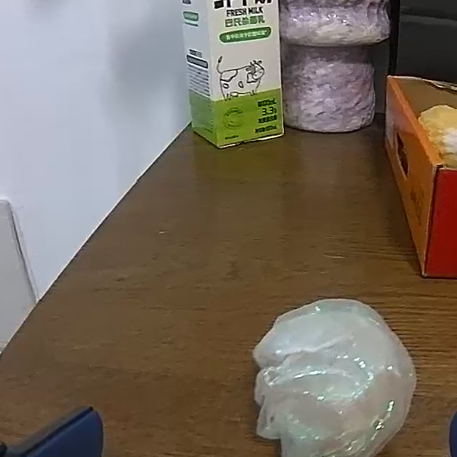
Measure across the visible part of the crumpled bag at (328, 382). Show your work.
Physical span ≈ 5.8 cm
Opposite edges: (254, 385), (417, 379)
Span in the image = √((417 − 254)² + (385 − 379)²) = 163 px
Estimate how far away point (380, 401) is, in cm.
17.5
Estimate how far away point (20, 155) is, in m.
0.747
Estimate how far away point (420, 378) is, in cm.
25.2
